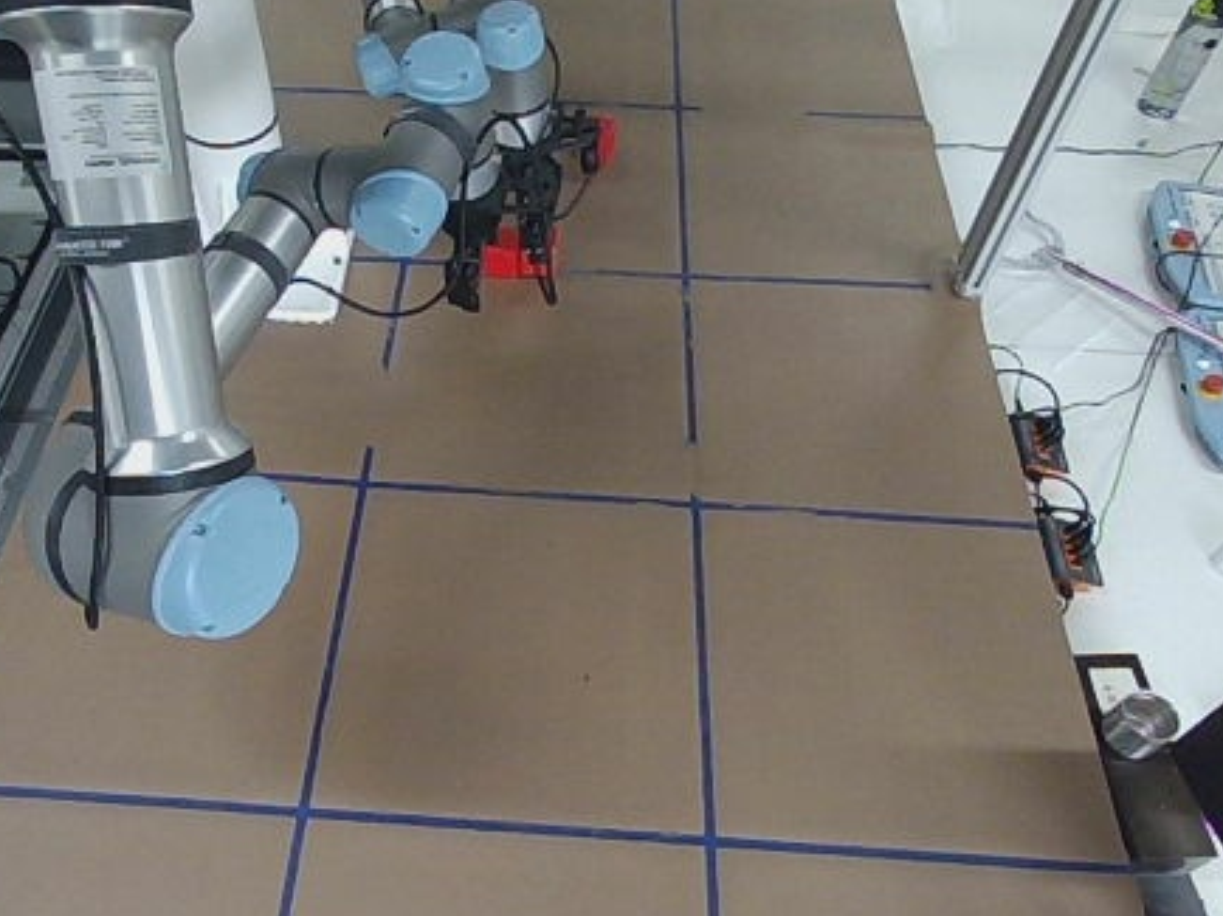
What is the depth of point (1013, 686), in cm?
109.9
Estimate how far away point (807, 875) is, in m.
0.987
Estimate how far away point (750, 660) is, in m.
1.120
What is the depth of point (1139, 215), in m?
1.696
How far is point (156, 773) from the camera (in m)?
1.045
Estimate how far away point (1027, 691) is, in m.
1.095
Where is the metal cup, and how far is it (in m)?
(1139, 722), 1.089 m
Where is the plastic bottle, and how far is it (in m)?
(1207, 18), 1.748 m
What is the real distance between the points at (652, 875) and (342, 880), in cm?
29.4
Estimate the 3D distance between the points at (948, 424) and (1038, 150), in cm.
33.6
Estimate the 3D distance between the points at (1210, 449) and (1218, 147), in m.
0.732
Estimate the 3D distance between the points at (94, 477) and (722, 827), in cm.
66.8
